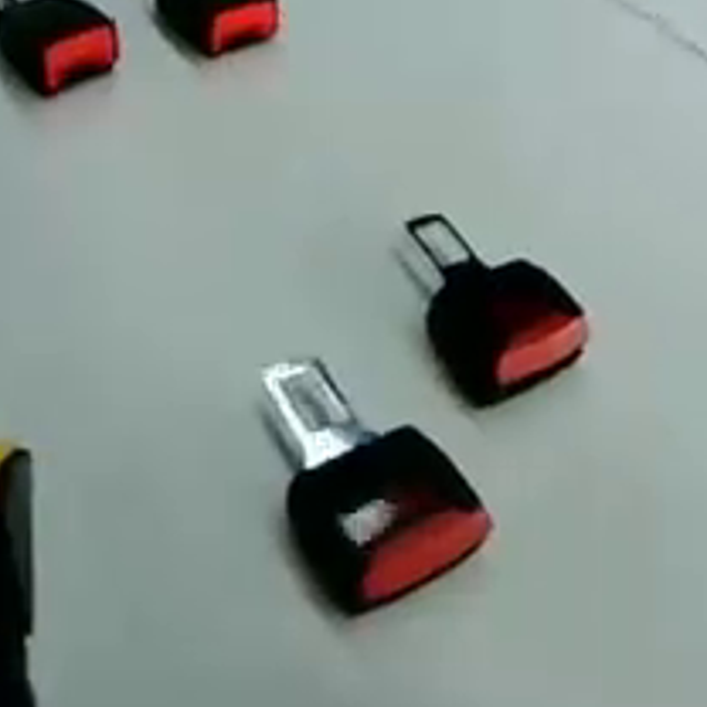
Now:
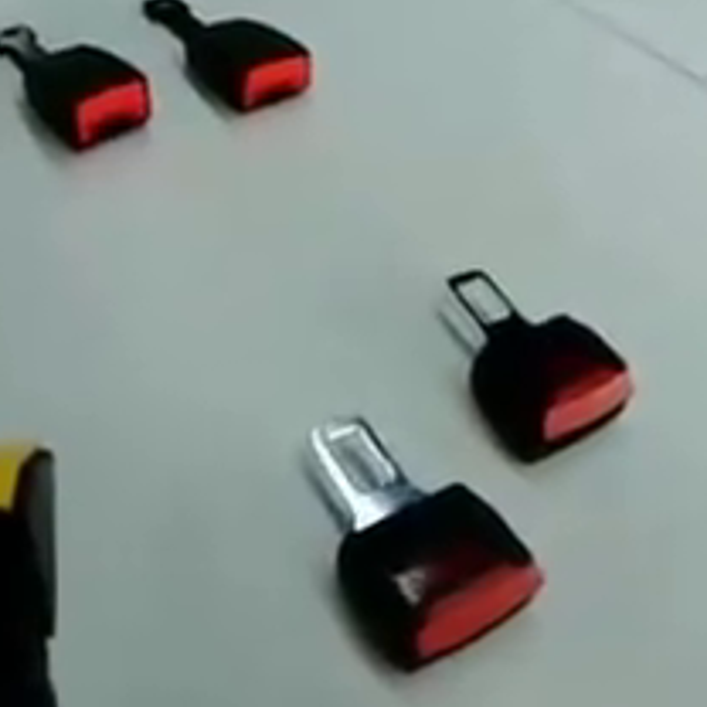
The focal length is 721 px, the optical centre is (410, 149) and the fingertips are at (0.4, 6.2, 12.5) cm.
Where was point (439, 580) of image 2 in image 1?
[386, 523]
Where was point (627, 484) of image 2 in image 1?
[584, 432]
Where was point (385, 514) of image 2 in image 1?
[335, 454]
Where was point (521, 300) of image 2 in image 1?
[480, 244]
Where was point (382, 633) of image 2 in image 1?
[328, 577]
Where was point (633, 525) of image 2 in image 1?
[590, 474]
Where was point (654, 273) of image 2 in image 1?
[618, 221]
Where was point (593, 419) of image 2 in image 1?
[548, 365]
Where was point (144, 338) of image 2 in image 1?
[105, 280]
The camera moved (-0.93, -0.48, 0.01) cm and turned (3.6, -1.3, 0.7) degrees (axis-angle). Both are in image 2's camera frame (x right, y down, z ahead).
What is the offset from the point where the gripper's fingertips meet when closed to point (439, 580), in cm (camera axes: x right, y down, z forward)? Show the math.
Match in image 1: (386, 523)
Lens distortion: too large to triangulate
Depth by eye: about 17.9 cm
Right of the camera: about 0.8 cm
Down from the camera: about 12.3 cm
From the fingertips = (right, down, depth) - fingertips = (0.8, 12.3, 17.9) - (0.4, 6.2, 12.5) = (0.4, 6.1, 5.4) cm
Between the fingers? no
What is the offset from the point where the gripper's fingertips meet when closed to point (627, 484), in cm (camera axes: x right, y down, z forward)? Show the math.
Match in image 1: (584, 432)
Lens distortion: too large to triangulate
Depth by eye: about 24.6 cm
Right of the camera: about 8.3 cm
Down from the camera: about 12.8 cm
From the fingertips = (right, down, depth) - fingertips = (8.3, 12.8, 24.6) - (0.4, 6.2, 12.5) = (7.9, 6.6, 12.1) cm
Between the fingers? no
